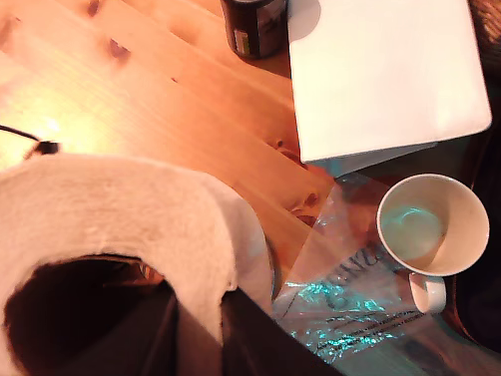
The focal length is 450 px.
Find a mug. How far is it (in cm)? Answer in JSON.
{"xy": [432, 219], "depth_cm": 42.3}
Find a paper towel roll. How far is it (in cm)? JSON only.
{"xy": [61, 206], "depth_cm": 11.0}
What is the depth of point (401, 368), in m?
0.411
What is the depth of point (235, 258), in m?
0.110
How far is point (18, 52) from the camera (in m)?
0.580
